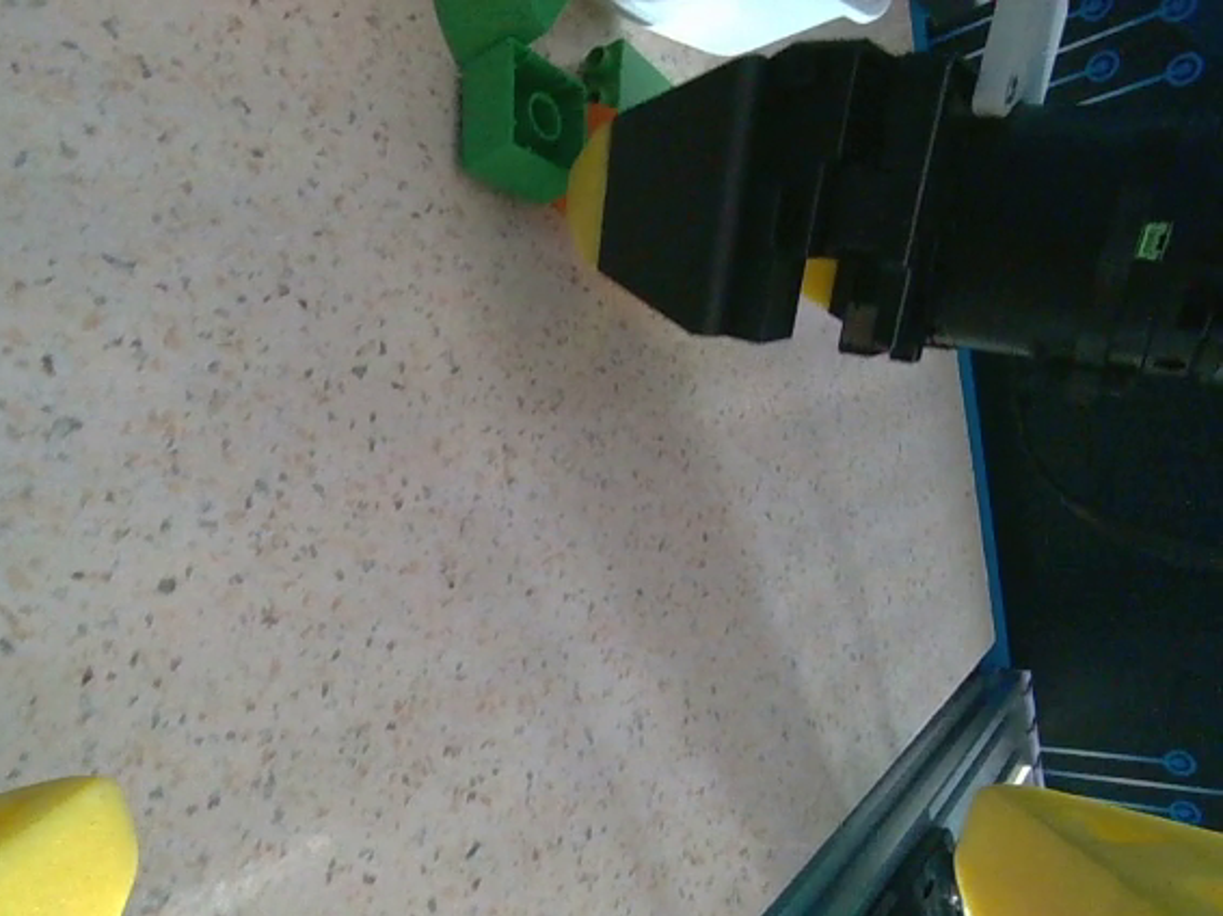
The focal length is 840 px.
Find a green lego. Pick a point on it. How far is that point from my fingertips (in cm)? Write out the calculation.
Where the fingertips would meet: pixel (542, 826), depth ≈ 9.3 cm
Green lego: pixel (523, 106), depth ≈ 22.8 cm
Ahead = object depth - fingertip depth = 22.8 - 9.3 = 13.5 cm
Right of the fingertips ≈ -0.3 cm
Down from the fingertips ≈ -14.6 cm
Distance = √(ahead² + right² + down²) = √(13.5² + (-0.3)² + (-14.6)²) = 19.9 cm
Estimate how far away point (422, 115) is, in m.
0.231
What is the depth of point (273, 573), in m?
0.190
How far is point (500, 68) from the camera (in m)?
0.225
